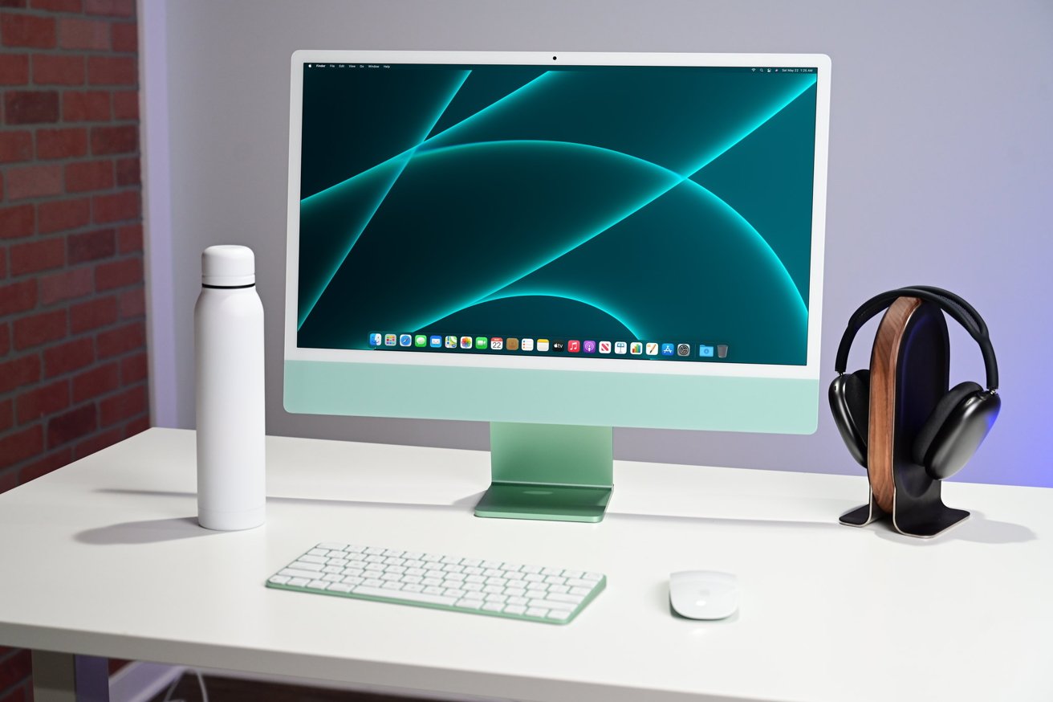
### Is the imac computer small enough across to fit a 0.93 meters opening? True or false?
True.

### Find the distance between the wooden headphone stand @ (904, 418) and the camera. A rough figure will do.
1.6 meters.

### length the white wireless keyboard please
A rough figure will do.
0.3 meters.

### Tell me if the black over-ear headphone would slide into a 0.13 meters opening without touching the sides. True or false?
False.

### Need the wooden headphone stand @ (904, 418)'s length. A rough figure will do.
0.2 meters.

### What's your best estimate of how long the white water bottle is? A rough figure will do.
0.3 meters.

### Could you work out the distance between the white wireless keyboard @ (441, 583) and the wooden headphone stand @ (904, 418)? A rough figure will do.
0.5 meters.

